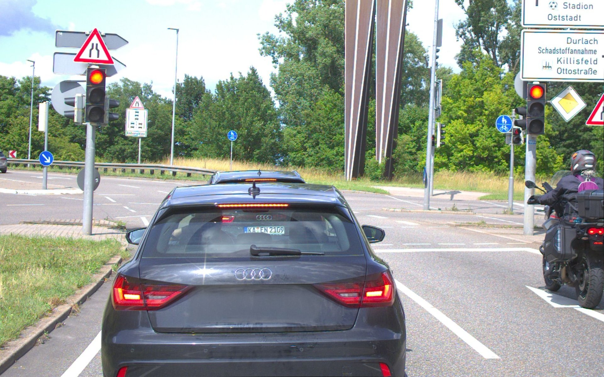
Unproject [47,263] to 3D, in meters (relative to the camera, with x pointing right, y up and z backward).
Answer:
(-3.46, -1.07, -14.76)

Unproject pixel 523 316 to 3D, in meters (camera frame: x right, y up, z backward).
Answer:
(2.31, -1.35, -11.12)

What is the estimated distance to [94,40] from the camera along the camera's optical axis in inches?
861

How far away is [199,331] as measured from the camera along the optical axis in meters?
5.76

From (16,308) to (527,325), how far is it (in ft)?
16.2

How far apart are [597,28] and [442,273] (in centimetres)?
1042

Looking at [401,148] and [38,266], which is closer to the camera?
[38,266]

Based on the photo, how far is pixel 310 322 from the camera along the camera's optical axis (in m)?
5.70

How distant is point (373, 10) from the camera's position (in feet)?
212

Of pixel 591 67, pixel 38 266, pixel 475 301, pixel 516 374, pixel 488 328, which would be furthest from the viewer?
pixel 591 67

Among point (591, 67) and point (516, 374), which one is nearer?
point (516, 374)

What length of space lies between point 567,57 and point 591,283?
12.9 meters

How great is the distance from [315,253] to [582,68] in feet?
60.8

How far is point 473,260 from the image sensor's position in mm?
17182

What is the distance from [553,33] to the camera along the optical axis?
922 inches

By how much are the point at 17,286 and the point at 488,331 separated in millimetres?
5162

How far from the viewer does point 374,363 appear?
18.9ft

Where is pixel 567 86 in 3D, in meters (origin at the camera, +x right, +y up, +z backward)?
(5.90, 2.16, -23.79)

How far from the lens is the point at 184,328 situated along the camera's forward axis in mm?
5690

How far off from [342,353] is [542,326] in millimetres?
5202

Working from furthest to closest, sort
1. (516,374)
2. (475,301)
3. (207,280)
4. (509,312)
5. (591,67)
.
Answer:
(591,67)
(475,301)
(509,312)
(516,374)
(207,280)

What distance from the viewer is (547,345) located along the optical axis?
9236 millimetres

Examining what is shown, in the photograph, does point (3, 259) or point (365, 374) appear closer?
point (365, 374)
